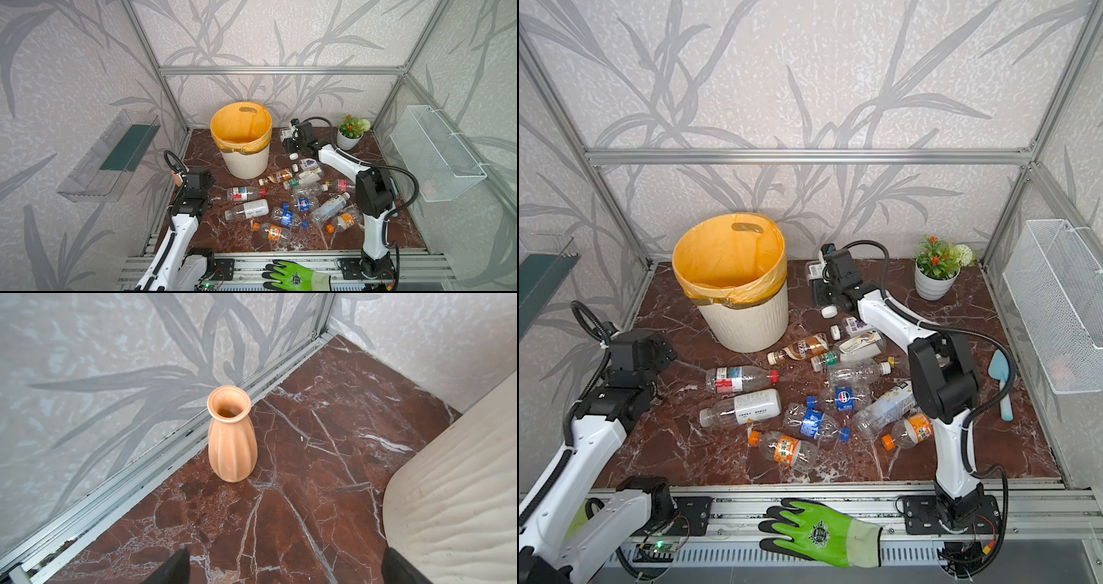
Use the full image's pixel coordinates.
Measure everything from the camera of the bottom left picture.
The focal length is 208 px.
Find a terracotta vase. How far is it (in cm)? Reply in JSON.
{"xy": [231, 438], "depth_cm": 20.2}
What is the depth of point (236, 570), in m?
0.237
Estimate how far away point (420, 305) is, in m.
0.400
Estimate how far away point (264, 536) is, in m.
0.259
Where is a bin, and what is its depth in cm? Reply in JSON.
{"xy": [487, 499], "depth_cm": 15.3}
